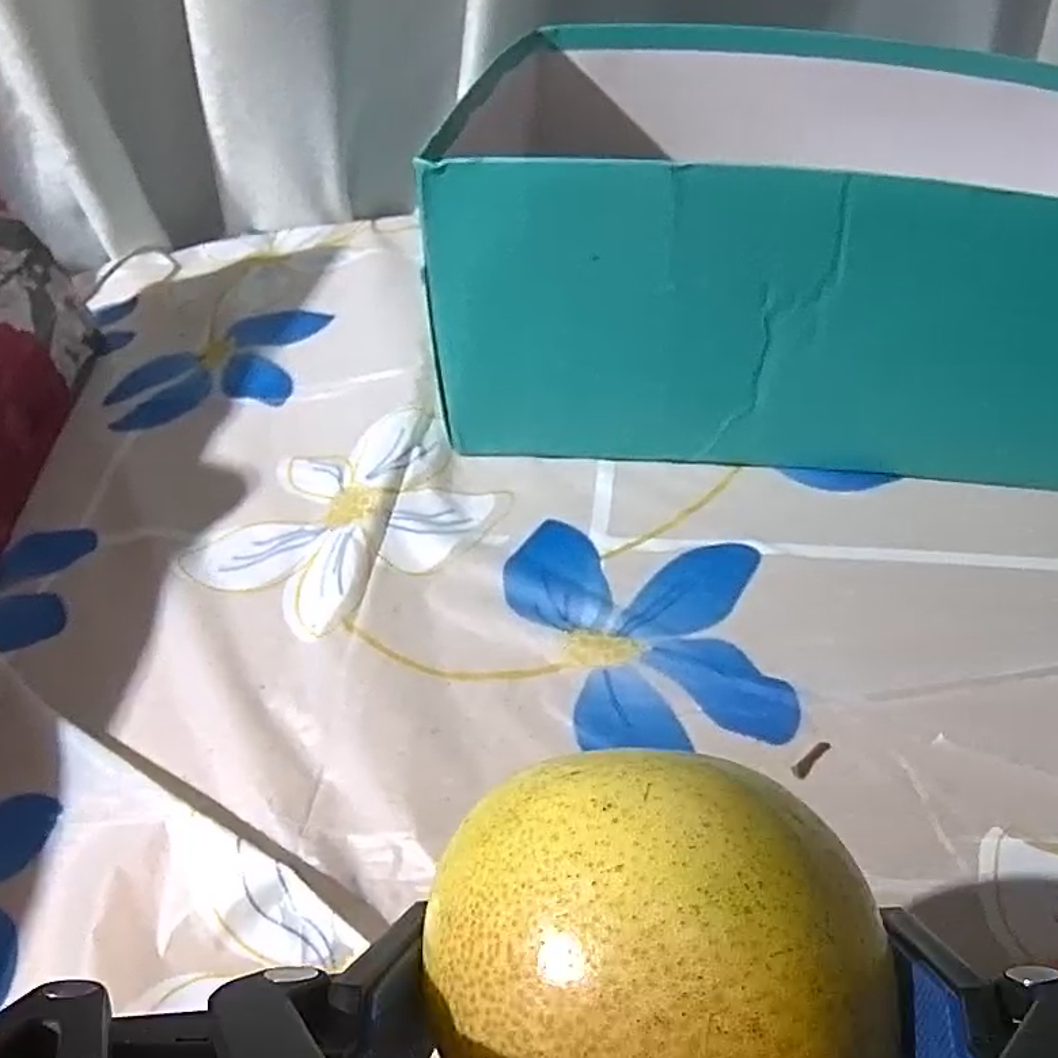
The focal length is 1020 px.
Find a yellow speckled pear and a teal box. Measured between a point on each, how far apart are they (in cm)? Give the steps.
Yellow speckled pear: at (651, 939), depth ≈ 10.4 cm
Teal box: at (710, 246), depth ≈ 27.9 cm
Gap across the image ≈ 15.5 cm
Depth gap = 27.9 - 10.4 = 17.5 cm
Total distance = sqrt(gap across the image^2 + depth gap^2) = sqrt(15.5^2 + 17.5^2) = 23.4 cm
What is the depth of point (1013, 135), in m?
0.419
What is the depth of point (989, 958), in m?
0.222
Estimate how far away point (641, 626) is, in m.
0.292
